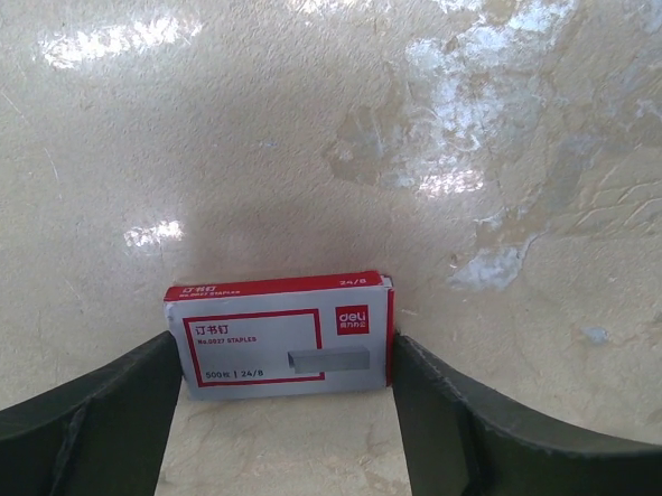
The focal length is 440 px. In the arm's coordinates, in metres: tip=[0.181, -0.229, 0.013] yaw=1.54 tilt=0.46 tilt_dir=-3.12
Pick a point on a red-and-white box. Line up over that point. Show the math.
Red-and-white box: pixel (309, 335)
Spot straight below the gripper: (286, 344)
Error right in the picture ~ 0.008 m
Error up in the picture ~ 0.008 m
Picture right, in the arm's axes = (cos(yaw), sin(yaw)) = (cos(1.54), sin(1.54)) = (0.031, 1.000)
Picture up, in the arm's axes = (-sin(yaw), cos(yaw)) = (-1.000, 0.031)
Move = error right * picture right + error up * picture up = 0.008 * (0.031, 1.000) + 0.008 * (-1.000, 0.031) = (-0.008, 0.008) m
New position = tip + move = (0.181, -0.229) + (-0.008, 0.008) = (0.173, -0.221) m
Distance to move = sqrt((-0.008)**2 + 0.008**2) = 0.011 m
Lined up already (within 0.02 m)? 0.011 < 0.02, so yes
